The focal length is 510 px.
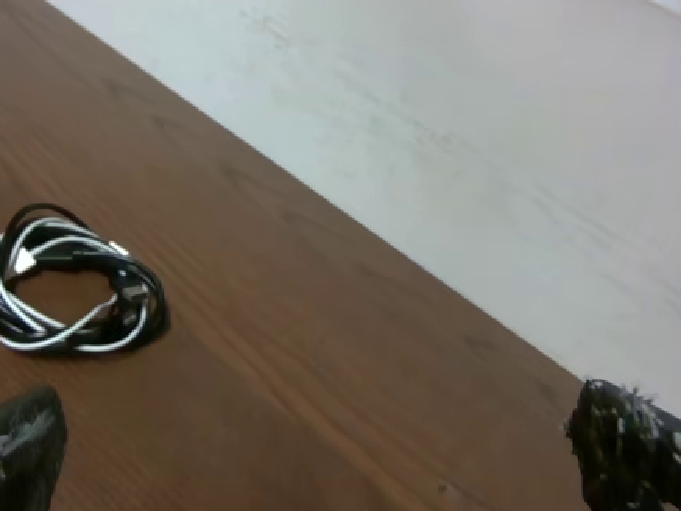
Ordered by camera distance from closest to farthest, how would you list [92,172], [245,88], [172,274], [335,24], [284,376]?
1. [284,376]
2. [172,274]
3. [92,172]
4. [335,24]
5. [245,88]

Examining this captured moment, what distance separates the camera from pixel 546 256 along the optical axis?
0.578 m

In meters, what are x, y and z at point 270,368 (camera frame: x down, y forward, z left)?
(0.080, 0.357, 0.050)

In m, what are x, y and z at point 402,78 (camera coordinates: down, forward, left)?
(-0.202, 0.582, -0.070)

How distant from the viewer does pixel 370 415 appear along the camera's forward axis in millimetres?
369

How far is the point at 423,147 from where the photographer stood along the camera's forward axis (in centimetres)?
59.4

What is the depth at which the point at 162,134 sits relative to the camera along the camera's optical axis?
1.869 ft

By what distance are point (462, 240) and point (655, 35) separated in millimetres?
271

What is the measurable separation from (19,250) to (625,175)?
54.7 centimetres

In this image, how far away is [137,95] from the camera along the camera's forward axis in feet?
2.049

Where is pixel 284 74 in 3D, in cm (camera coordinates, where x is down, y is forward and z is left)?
(-22.8, 63.2, 7.1)

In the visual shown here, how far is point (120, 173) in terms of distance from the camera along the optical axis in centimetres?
46.0

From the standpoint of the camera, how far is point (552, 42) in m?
0.524

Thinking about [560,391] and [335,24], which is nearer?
[560,391]

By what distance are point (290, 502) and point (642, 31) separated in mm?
519

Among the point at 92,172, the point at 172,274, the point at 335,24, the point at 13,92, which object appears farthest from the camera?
the point at 335,24

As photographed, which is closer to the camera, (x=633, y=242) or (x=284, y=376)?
(x=284, y=376)

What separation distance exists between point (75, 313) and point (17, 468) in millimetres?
259

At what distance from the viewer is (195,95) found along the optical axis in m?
0.686

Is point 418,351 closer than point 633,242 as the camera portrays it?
Yes

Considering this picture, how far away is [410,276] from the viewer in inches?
23.09

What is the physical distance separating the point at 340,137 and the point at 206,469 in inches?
17.63

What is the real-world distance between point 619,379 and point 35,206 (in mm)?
610
